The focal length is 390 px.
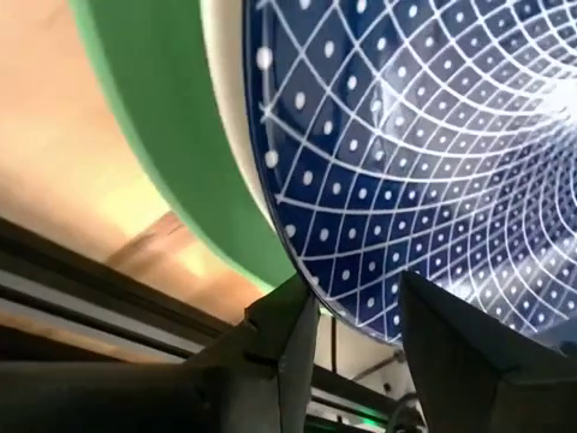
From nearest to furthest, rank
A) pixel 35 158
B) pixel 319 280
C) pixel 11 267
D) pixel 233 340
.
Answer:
pixel 233 340
pixel 319 280
pixel 35 158
pixel 11 267

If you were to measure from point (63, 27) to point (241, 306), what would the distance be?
144 mm

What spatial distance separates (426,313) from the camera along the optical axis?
7.9 centimetres

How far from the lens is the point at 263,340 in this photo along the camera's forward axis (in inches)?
2.56

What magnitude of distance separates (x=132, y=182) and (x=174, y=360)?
11.9 cm

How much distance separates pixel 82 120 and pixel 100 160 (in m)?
0.01

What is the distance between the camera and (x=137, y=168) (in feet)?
0.44

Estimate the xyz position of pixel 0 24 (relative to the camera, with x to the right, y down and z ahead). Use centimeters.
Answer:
(-6.9, -4.6, 9.7)

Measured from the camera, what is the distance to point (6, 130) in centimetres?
11.4

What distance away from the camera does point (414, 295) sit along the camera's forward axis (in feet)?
0.28

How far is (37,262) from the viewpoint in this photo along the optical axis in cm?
15.0

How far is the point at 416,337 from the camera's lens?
0.279ft

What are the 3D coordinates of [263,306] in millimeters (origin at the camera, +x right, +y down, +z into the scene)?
(-5, 18, 80)

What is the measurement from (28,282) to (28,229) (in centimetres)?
2.6

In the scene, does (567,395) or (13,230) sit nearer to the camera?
(567,395)

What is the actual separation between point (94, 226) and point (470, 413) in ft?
0.44

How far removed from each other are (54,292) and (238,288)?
77 millimetres

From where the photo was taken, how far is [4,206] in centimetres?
13.1

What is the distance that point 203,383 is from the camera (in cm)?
3.5

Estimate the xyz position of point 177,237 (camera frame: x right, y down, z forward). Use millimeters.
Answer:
(-45, 9, 160)

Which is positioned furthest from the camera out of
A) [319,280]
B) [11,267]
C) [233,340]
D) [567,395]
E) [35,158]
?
[11,267]

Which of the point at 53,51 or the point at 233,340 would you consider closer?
the point at 233,340

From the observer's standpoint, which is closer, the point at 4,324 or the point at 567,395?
the point at 567,395
